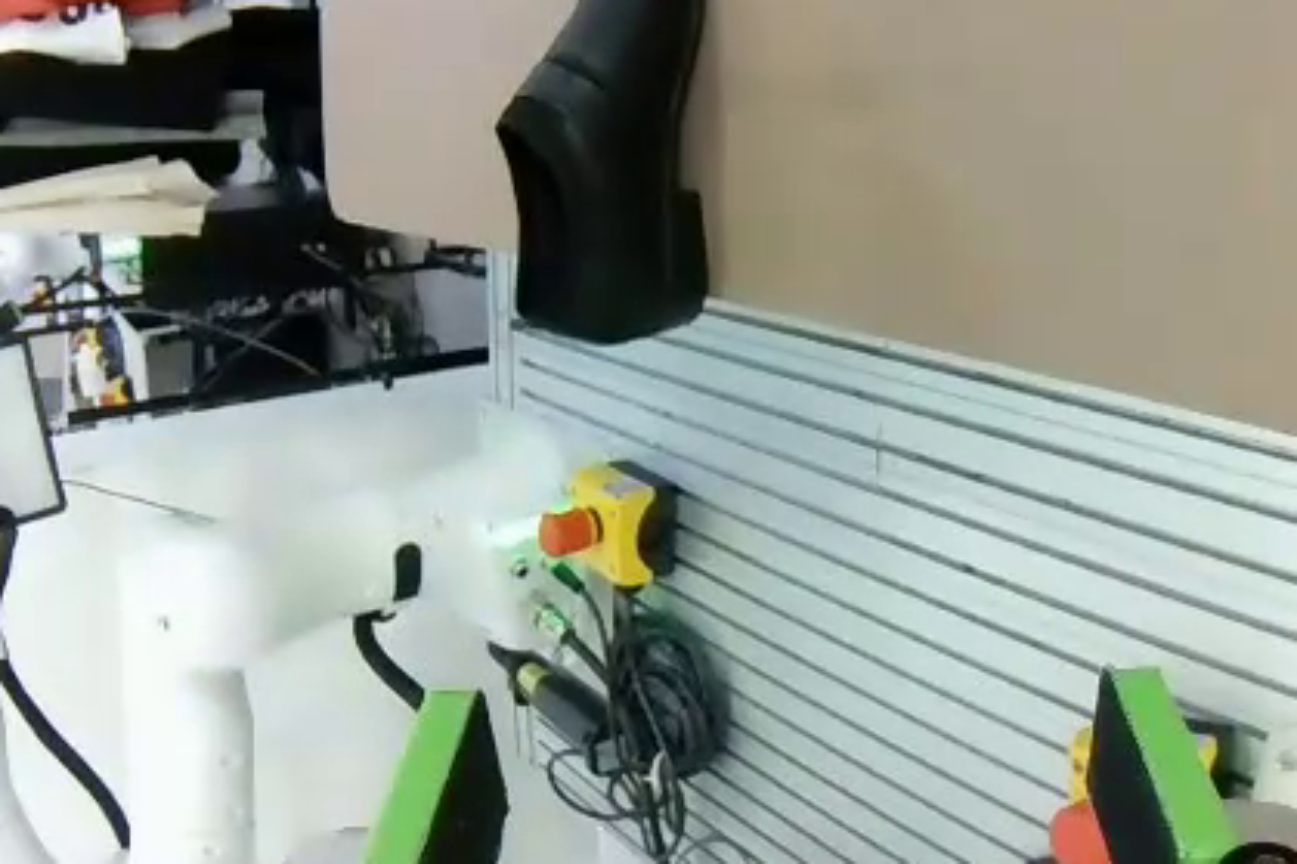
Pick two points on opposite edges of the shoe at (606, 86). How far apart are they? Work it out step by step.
Real span ≈ 8.4 cm
Opposite edges: (524, 87), (688, 86)
Span in the image = sqrt((688 - 524)^2 + (87 - 86)^2) = 164 px
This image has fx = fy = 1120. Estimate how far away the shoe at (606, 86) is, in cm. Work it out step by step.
Depth = focal length * real span / span in the image = 1120 * 8.4 / 164 = 57.4 cm
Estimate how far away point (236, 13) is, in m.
1.880
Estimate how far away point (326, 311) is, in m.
3.418
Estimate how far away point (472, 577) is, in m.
0.941
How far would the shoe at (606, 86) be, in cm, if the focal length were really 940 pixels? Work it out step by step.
Depth = focal length * real span / span in the image = 940 * 8.4 / 164 = 48.1 cm
